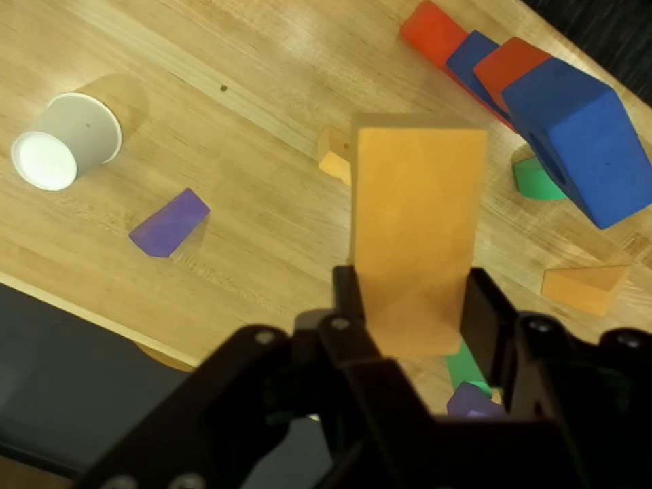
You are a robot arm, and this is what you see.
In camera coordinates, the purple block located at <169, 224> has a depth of twenty-two inches.
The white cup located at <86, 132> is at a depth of nineteen inches.
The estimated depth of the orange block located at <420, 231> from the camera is six inches.
